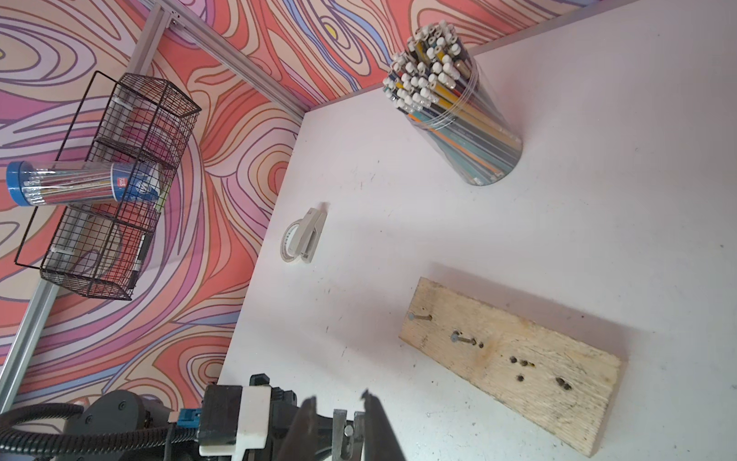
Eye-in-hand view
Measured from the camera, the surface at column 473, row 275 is 16 in away.
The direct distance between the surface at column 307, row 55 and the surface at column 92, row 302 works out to 26 in.
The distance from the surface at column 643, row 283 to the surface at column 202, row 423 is 15 in.
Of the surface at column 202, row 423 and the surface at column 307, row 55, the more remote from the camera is the surface at column 307, row 55.
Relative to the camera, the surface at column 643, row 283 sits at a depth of 12 in.
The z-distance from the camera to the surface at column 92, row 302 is 22 in.
